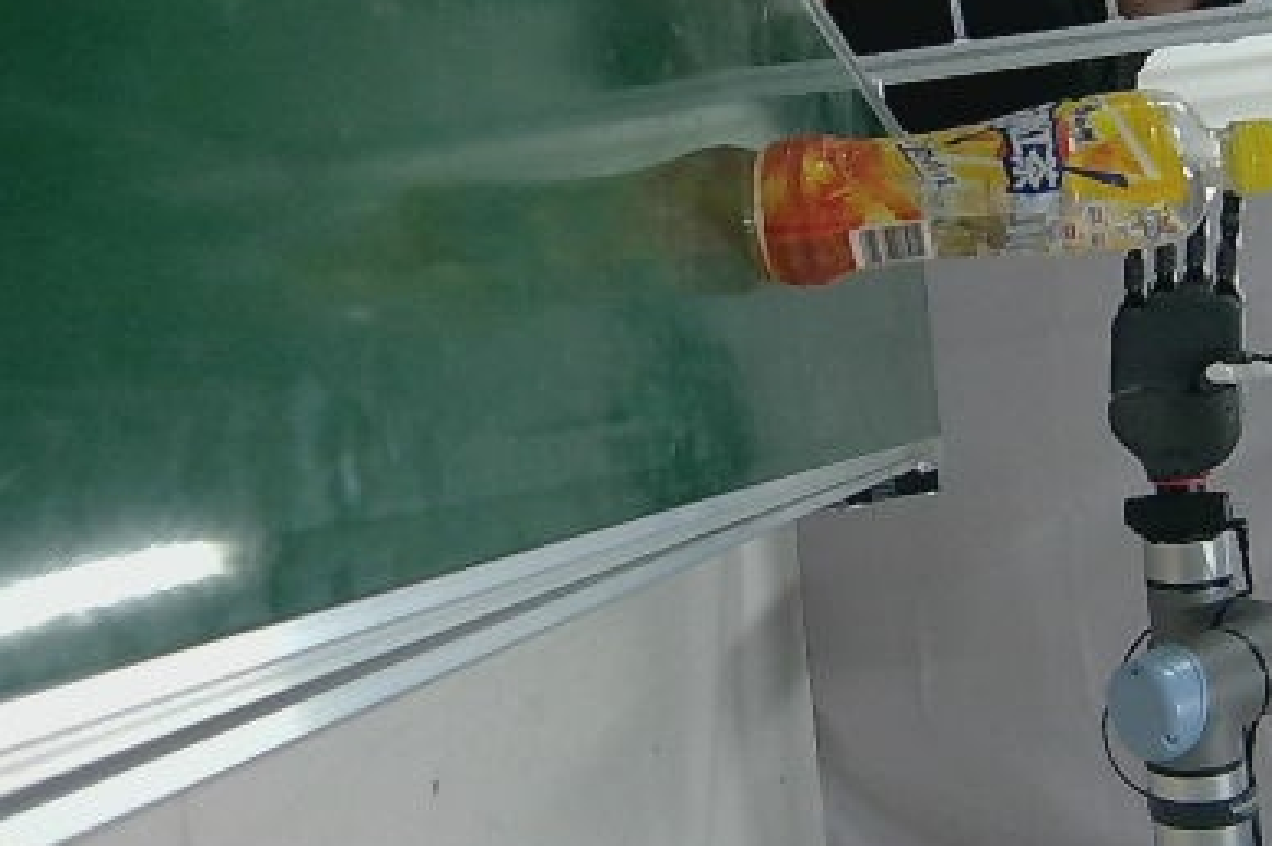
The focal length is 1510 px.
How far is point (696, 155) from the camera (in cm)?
53.8
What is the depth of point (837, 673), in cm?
166.6
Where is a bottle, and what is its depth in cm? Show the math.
Location: (1106, 172)
Endpoints: (1007, 117), (1026, 250)
Apparent size = sqrt((1026 - 1007)^2 + (250 - 117)^2) = 134 px
True size ≈ 6.1 cm
Distance = focal length * true size / apparent size = 1510 * 6.1 / 134 = 68.7 cm
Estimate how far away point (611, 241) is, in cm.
41.9
